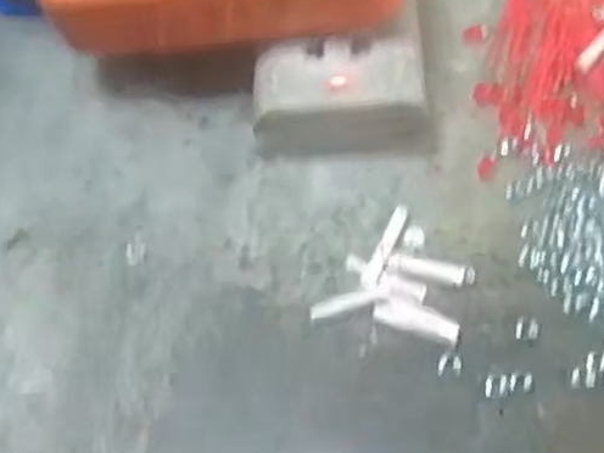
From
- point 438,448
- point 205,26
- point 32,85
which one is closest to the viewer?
point 438,448

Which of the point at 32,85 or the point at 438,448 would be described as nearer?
the point at 438,448

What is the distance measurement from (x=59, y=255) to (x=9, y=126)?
0.197ft

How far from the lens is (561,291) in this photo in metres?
0.278

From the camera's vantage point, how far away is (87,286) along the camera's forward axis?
28.5cm

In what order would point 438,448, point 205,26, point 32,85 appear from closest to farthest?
point 438,448 < point 205,26 < point 32,85

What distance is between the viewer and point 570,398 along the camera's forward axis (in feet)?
0.856

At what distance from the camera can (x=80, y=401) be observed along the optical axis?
26.6 cm

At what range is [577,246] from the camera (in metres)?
0.285

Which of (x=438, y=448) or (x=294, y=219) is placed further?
(x=294, y=219)

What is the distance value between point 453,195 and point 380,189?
0.088 feet

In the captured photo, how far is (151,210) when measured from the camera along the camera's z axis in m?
0.300

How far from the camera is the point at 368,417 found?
0.866 feet

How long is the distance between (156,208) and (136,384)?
0.216 feet

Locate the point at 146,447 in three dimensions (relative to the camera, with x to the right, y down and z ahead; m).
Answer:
(-0.048, 0.069, 0.259)

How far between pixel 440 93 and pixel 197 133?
0.096 m

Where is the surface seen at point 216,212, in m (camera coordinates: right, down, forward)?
(-0.031, -0.005, 0.298)

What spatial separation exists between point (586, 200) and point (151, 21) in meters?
0.168

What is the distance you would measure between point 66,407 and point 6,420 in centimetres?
1.9

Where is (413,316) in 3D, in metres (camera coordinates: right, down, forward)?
(0.037, 0.030, 0.273)

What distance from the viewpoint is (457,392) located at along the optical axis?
264 millimetres

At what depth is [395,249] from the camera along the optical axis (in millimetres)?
288
